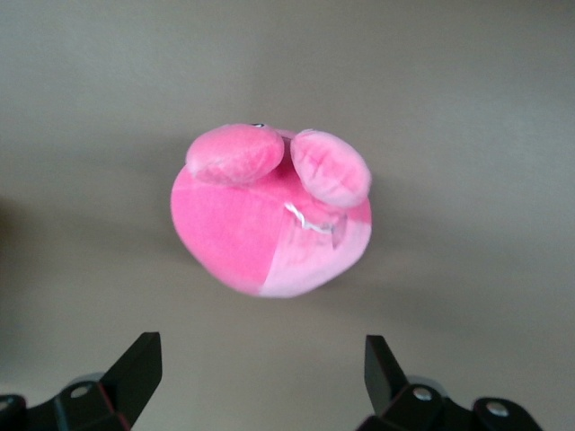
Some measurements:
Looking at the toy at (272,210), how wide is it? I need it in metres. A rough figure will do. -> 0.18
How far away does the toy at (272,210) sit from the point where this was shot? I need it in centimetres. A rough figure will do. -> 24
